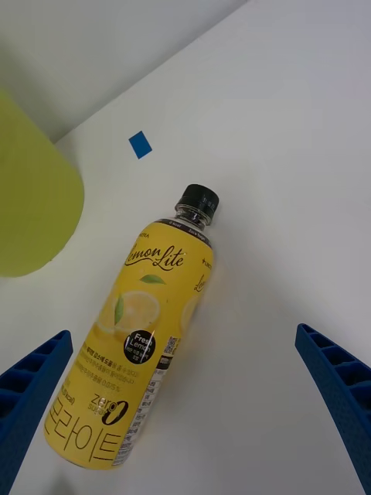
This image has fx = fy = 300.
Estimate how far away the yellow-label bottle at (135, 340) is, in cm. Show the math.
Physical span ≈ 20.4 cm
Endpoints: (74, 463), (210, 190)
Apparent span = sqrt((210 - 74)^2 + (463 - 190)^2) = 305 px
Distance from the camera = focal length * physical span / apparent span = 300 * 20.4 / 305 = 20.1 cm
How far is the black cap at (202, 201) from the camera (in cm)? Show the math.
Physical span ≈ 2.9 cm
Endpoints: (182, 195), (216, 206)
Apparent span = sqrt((216 - 182)^2 + (206 - 195)^2) = 36 px
Distance from the camera = focal length * physical span / apparent span = 300 * 2.9 / 36 = 24.2 cm
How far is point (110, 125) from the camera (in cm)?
38.2
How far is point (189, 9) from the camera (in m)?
0.363
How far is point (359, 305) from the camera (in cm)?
21.5
